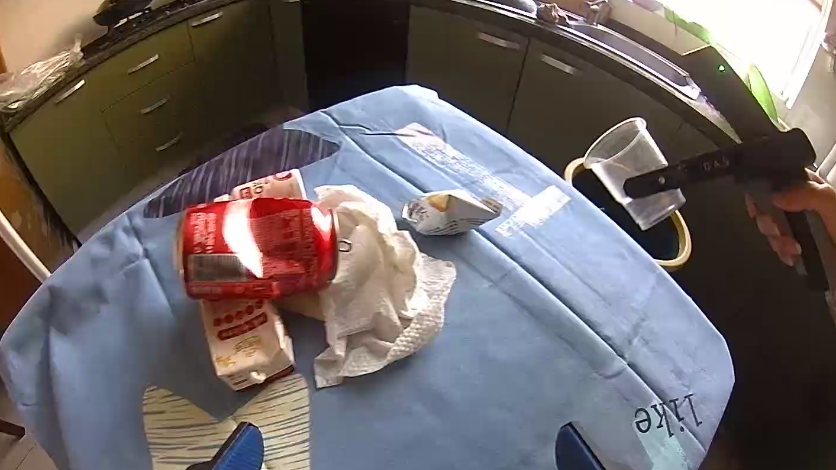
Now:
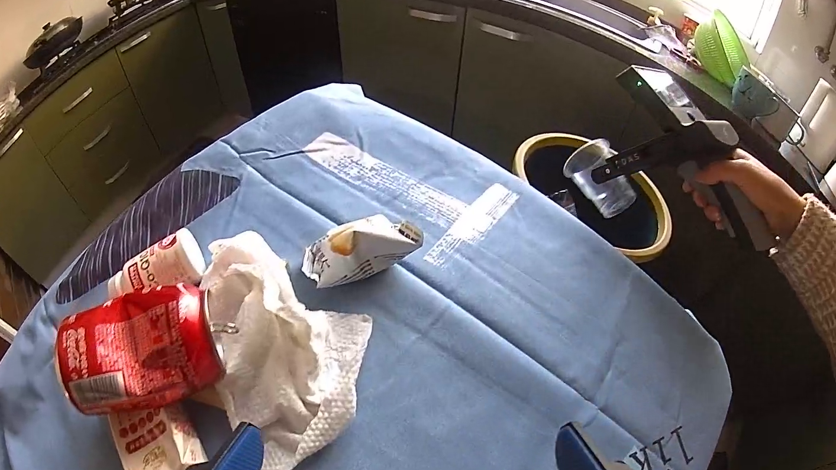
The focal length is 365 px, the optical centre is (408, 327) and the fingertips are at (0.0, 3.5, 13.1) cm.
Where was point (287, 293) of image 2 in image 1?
[396, 227]
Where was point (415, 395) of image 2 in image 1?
[487, 328]
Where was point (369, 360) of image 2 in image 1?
[452, 294]
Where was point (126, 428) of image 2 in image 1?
[220, 318]
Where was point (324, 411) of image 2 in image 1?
[417, 323]
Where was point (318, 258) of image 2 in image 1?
[416, 210]
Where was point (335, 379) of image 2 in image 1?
[427, 301]
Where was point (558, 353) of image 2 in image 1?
[597, 316]
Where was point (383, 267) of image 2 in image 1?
[465, 229]
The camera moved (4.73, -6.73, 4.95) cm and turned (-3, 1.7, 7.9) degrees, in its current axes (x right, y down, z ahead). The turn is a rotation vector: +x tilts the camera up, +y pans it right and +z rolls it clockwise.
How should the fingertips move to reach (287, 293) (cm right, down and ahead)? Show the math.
Same point in image 1: (396, 227)
Lens distortion: small
With the camera's turn undone = (396, 227) rotated by (3, -1.7, -7.9) degrees = (370, 209)
Shift in y = 209 − 293 = -84 px
Pixels from centre = 209 − 327 = -118 px
Depth = (focal length × move down − pixels from centre × move ahead) / shift = (365 × (-6.73) − (-118) × 4.95) / (-84) = (-2456.45 − (-584.1)) / (-84) = -1872.35 / (-84) = 22.3 cm
Right of the camera ≈ -7.7 cm
Down from the camera ≈ -2.2 cm
From the fingertips = (right, down, depth) − fingertips = (-7.7, -2.2, 22.3) − (0.0, 3.5, 13.1) = (-7.7, -5.7, 9.2) cm
Would closing now pinch that exact spot? no
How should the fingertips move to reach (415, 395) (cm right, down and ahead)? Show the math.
Same point in image 1: (487, 328)
Lens distortion: small
With the camera's turn undone = (487, 328) rotated by (3, -1.7, -7.9) degrees = (474, 299)
Shift in y = 299 − 395 = -96 px
Pixels from centre = 299 − 327 = -28 px
Depth = (focal length × move down − pixels from centre × move ahead) / shift = (365 × (-6.73) − (-28) × 4.95) / (-96) = (-2456.45 − (-138.6)) / (-96) = -2317.85 / (-96) = 24.1 cm
Right of the camera = (x − centre x) × depth / focal length = (415 − 408) × 24.1 / 365 = 0.5 cm
Down from the camera = (y − centre y) × depth / focal length = (395 − 327) × 24.1 / 365 = 4.5 cm
From the fingertips = (right, down, depth) − fingertips = (0.5, 4.5, 24.1) − (0.0, 3.5, 13.1) = (0.5, 1.0, 11.0) cm
Would closing now pinch that exact spot? no
